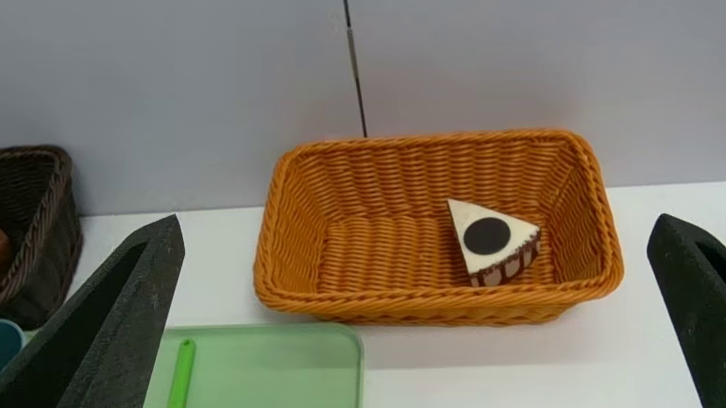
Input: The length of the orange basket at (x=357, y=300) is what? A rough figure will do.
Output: 300 millimeters.
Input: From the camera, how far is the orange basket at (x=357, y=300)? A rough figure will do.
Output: 483 millimeters.
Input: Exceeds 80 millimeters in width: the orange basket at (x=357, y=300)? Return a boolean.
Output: True
